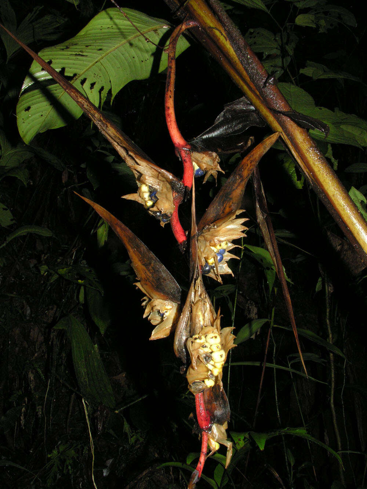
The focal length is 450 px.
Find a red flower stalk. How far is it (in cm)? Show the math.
Location: (170, 105)
Edges: (174, 29), (186, 186)
Size in the image = √((186 - 174)² + (186 - 29)²) = 157 px
True size ≈ 13.3 cm
Depth = focal length · true size / size in the image = 450 · 13.3 / 157 = 38.1 cm
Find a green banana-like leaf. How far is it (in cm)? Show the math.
Location: (91, 67)
Edges: (18, 117), (165, 21)
Size in the image = √((165 - 18)² + (117 - 21)²) = 176 px
True size ≈ 20.0 cm
Depth = focal length · true size / size in the image = 450 · 20.0 / 176 = 51.1 cm
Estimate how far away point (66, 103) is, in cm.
52.9
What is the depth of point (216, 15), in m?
0.37
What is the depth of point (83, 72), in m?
0.52
